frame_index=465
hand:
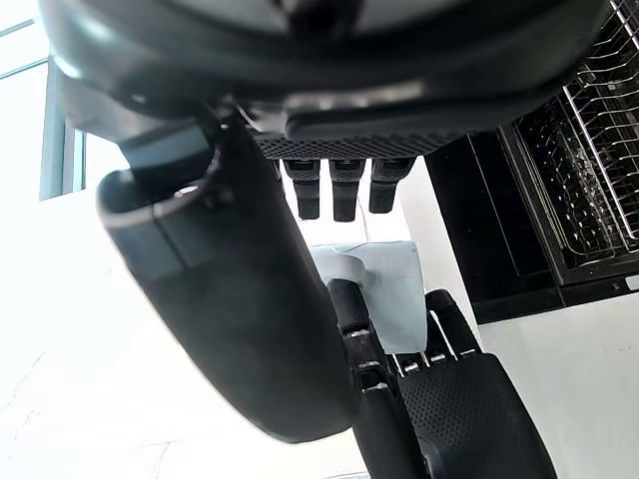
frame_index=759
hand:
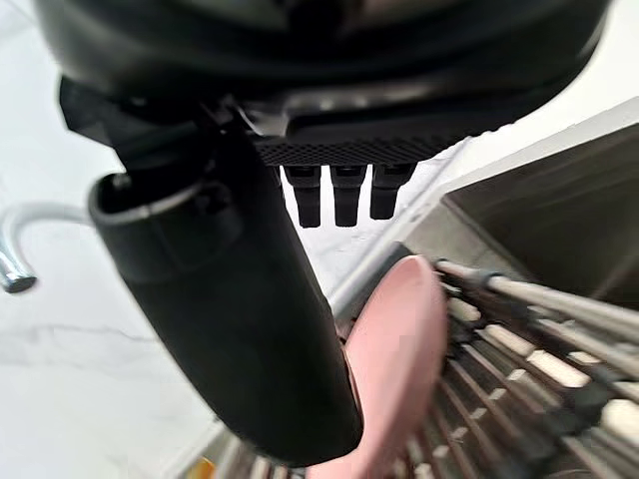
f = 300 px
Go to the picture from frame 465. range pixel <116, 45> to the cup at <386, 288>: 162 millimetres
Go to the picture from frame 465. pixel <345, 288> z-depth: 174 millimetres
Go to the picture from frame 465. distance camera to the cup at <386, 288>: 179 millimetres
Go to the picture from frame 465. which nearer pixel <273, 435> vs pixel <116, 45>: Pixel <116, 45>
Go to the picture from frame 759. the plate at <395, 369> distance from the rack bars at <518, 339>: 65 millimetres
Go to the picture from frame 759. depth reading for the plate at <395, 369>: 158 millimetres
